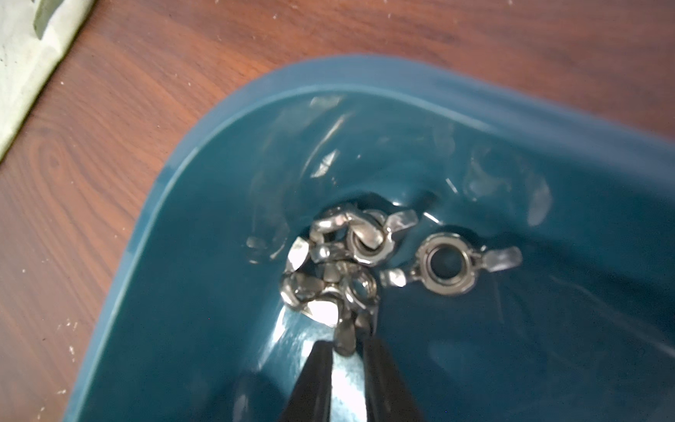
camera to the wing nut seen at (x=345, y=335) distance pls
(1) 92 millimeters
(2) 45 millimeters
1
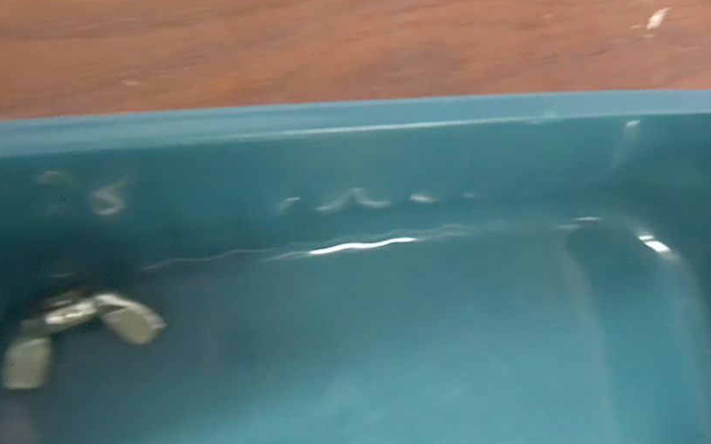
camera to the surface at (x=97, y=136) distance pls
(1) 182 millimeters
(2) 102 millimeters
2
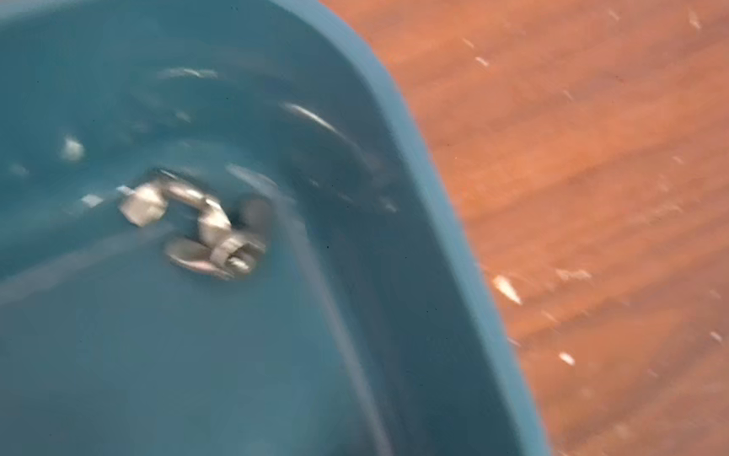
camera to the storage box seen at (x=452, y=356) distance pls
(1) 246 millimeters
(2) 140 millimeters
2
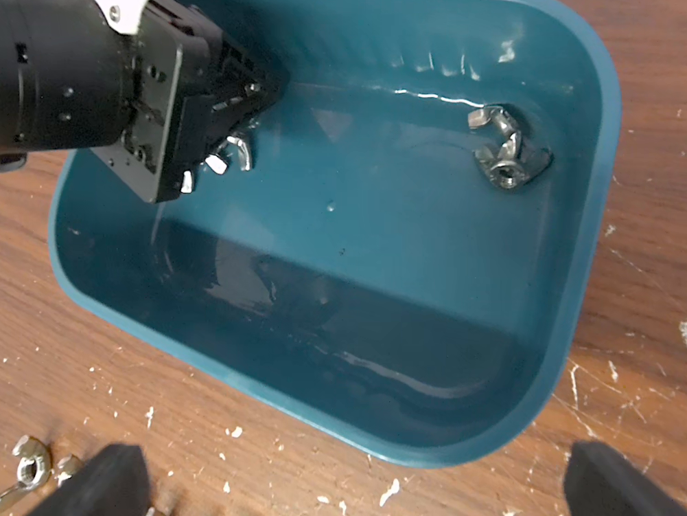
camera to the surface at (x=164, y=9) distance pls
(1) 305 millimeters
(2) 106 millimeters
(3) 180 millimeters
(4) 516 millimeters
3
